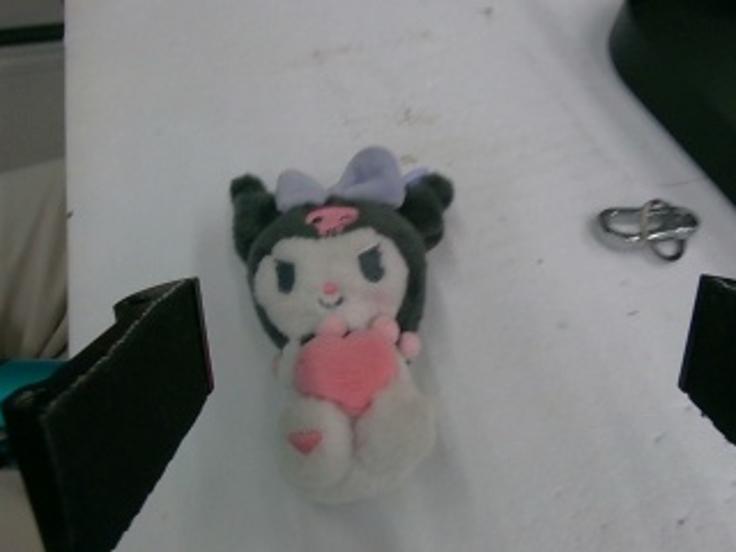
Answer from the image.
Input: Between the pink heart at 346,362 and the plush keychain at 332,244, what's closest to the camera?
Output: The pink heart
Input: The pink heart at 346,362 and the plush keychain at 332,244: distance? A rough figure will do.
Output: About 4 cm
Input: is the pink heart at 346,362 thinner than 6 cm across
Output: Yes
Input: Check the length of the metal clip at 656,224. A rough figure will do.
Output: About 4 cm
